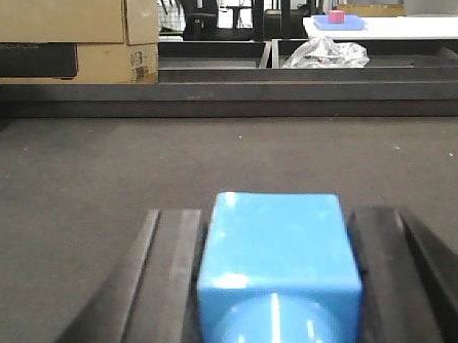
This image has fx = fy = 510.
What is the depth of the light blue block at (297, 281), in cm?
8.4
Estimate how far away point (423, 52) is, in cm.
202.0
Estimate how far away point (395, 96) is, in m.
1.050
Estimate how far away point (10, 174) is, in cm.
83.3
